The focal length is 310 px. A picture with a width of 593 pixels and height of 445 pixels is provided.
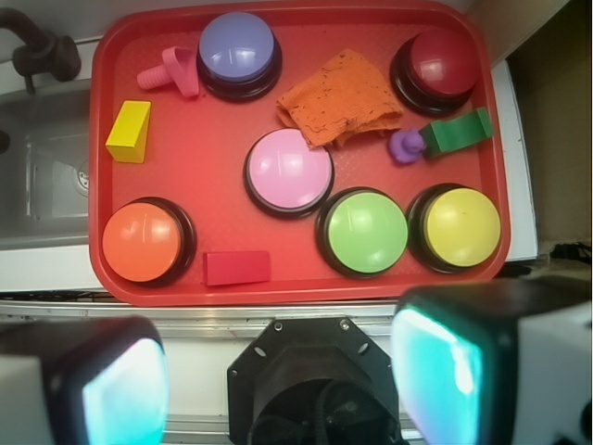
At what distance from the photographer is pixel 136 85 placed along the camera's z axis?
0.304 meters

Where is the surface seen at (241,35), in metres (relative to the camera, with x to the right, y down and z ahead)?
(-0.037, -0.177, 0.275)

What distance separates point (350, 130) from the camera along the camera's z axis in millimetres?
272

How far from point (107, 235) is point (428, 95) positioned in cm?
32.3

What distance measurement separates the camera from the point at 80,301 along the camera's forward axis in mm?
291

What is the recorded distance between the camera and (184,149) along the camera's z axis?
0.301 metres

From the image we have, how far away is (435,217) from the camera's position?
270mm

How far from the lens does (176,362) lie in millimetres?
286

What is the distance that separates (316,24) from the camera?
0.311m

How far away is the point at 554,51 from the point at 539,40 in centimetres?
2.5

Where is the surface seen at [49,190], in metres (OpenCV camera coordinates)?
(-0.236, -0.037, 0.296)

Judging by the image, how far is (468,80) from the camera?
0.277 metres

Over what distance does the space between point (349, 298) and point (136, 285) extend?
0.204 meters

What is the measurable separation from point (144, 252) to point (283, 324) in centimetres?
13.9

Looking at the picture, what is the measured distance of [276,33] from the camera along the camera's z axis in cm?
31.1

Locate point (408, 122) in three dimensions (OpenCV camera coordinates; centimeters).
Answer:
(12.9, -10.6, 30.7)

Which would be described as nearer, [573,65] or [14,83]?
[573,65]

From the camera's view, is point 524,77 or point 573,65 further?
point 524,77

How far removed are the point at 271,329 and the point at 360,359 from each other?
0.268 ft

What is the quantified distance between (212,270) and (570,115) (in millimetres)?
382
